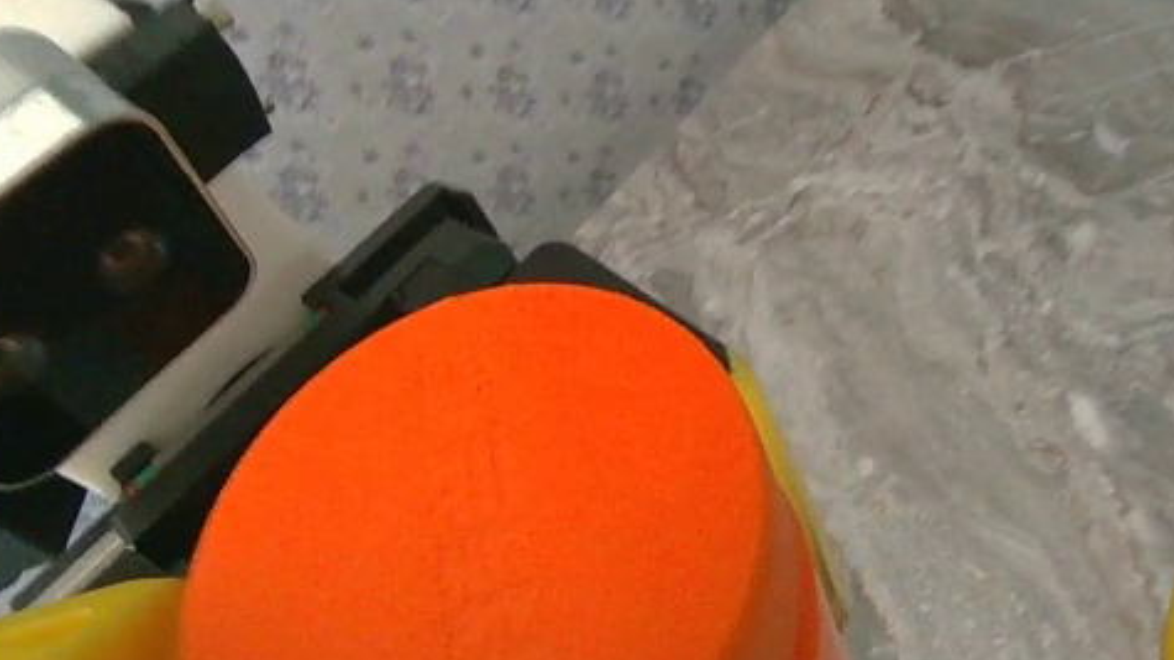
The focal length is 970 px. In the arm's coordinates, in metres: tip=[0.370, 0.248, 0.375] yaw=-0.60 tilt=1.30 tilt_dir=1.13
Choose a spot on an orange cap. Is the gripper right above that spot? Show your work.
Orange cap: at (495, 599)
Going straight down, the gripper lands at: (689, 618)
Gap right in the picture ≈ -0.002 m
Gap up in the picture ≈ -0.010 m
Picture right, in the arm's axes = (cos(yaw), sin(yaw)) = (cos(-0.60), sin(-0.60)) = (0.825, -0.565)
Picture up, in the arm's axes = (-sin(yaw), cos(yaw)) = (0.565, 0.825)
Move = gap right * picture right + gap up * picture up = -0.002 * (0.825, -0.565) + (-0.010) * (0.565, 0.825) = (-0.007, -0.007) m
Target = tip + move = (0.370, 0.248) + (-0.007, -0.007) = (0.363, 0.241) m
Length of the move = sqrt((-0.007)^2 + (-0.007)^2) = 0.010 m
Lined up (within 0.02 m)? 0.010 < 0.02, so yes
